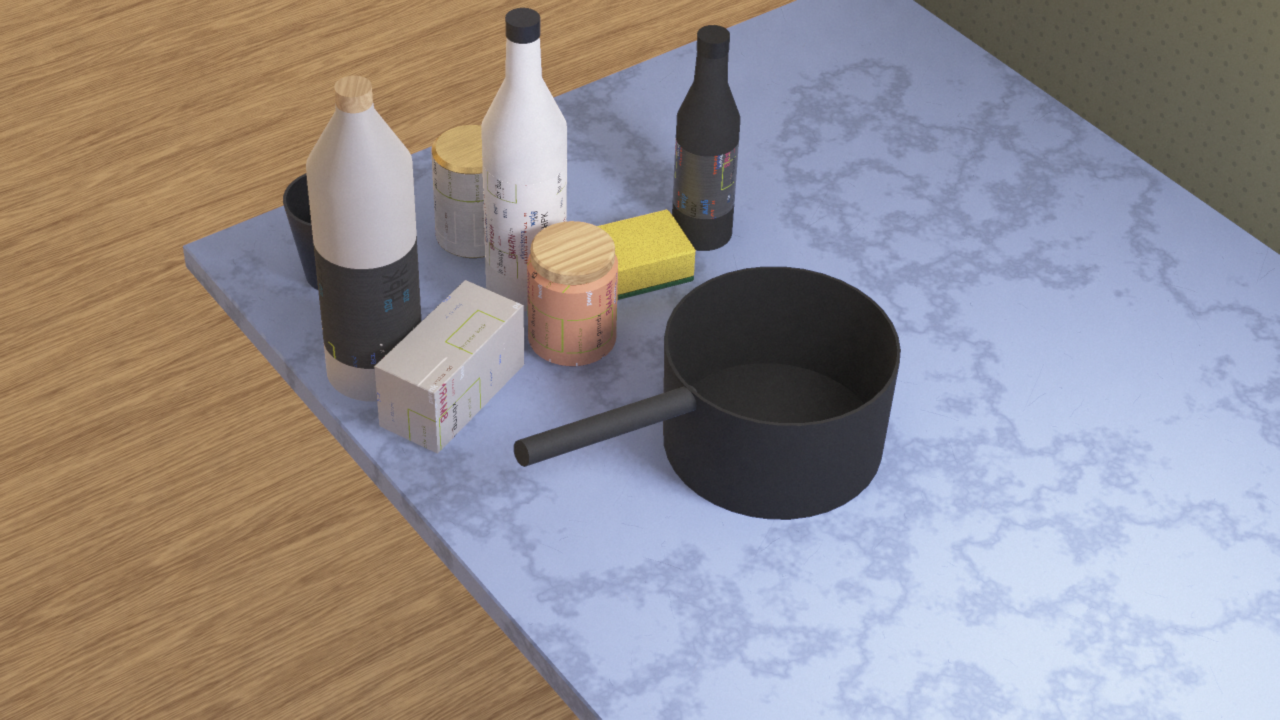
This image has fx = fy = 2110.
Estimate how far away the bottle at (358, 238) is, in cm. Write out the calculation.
Physical span ≈ 8.5 cm
Opposite edges: (314, 243), (416, 233)
Apparent span = √((416 - 314)² + (243 - 233)²) = 102 px
Depth = focal length · physical span / apparent span = 2110 · 8.5 / 102 = 175.8 cm
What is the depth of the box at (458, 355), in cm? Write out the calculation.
Physical span ≈ 15.8 cm
Opposite edges: (386, 429), (511, 301)
Apparent span = √((511 - 386)² + (429 - 301)²) = 179 px
Depth = focal length · physical span / apparent span = 2110 · 15.8 / 179 = 186.2 cm
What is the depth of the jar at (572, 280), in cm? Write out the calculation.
Physical span ≈ 13.0 cm
Opposite edges: (572, 221), (572, 365)
Apparent span = 365 - 221 = 144 px
Depth = focal length · physical span / apparent span = 2110 · 13.0 / 144 = 190.5 cm
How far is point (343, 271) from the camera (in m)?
1.783
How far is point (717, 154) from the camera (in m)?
1.971
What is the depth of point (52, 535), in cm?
290.9
